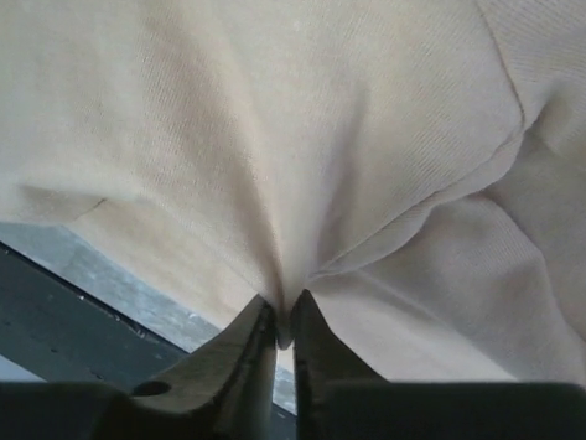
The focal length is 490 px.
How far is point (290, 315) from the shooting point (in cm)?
13.5

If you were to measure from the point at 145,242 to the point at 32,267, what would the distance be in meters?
0.090

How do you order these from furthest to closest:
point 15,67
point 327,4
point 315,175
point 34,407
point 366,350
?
point 366,350 → point 15,67 → point 315,175 → point 327,4 → point 34,407

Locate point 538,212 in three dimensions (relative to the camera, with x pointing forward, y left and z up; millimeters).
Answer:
(115, -59, 2)

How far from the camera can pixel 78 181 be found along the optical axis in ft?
0.415

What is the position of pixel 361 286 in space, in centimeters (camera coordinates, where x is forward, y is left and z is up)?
(15.1, -2.1, -2.1)

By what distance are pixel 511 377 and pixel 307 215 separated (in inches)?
3.02

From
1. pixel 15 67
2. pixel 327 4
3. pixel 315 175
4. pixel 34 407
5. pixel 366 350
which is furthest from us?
pixel 366 350

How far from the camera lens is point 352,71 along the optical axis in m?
0.092

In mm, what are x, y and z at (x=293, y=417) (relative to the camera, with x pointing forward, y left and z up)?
(234, 0, -96)

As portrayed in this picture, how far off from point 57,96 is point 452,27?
0.096m

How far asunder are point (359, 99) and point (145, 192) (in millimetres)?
56

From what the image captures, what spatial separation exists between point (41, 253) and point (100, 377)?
93mm

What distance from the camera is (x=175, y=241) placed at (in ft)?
0.565

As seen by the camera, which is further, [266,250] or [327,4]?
[266,250]

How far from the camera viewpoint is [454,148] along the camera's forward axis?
0.094 meters

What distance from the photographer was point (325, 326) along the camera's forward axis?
0.108 metres

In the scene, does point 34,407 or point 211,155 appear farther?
point 211,155

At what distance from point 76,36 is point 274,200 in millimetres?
61

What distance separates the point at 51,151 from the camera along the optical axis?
126 mm

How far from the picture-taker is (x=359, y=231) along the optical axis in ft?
0.380

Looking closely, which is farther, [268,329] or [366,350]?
[366,350]

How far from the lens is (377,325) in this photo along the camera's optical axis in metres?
0.163
